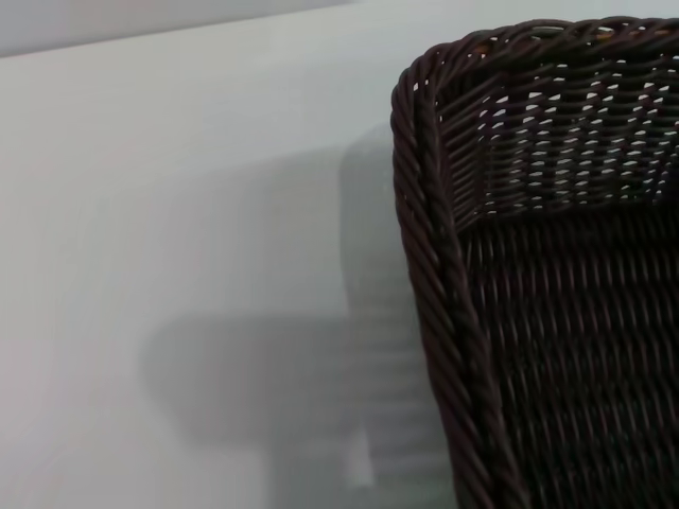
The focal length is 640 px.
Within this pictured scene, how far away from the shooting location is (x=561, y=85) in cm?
26.7

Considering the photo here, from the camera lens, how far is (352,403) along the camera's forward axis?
0.29 metres

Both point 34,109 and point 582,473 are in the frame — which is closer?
point 582,473

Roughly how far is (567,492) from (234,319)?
16.3 centimetres

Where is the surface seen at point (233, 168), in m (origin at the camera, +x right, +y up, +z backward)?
(-0.052, 0.048, -0.345)

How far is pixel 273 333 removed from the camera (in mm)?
308

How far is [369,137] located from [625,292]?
153 millimetres

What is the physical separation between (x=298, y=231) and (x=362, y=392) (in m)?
0.09

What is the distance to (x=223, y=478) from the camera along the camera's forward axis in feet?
0.91

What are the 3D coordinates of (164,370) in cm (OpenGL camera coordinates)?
(-7.7, -5.2, -29.8)

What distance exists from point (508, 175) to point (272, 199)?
0.392 ft

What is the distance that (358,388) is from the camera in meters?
0.30

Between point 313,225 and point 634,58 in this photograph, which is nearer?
point 634,58

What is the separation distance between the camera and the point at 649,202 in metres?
0.33

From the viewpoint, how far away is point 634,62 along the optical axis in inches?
10.47

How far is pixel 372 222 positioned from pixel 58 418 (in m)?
0.17

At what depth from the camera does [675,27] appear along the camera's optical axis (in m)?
0.26

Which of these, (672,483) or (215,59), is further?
(215,59)

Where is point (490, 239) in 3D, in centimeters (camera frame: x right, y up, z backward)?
(7.8, 0.9, -31.8)

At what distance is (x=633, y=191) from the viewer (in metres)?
0.33
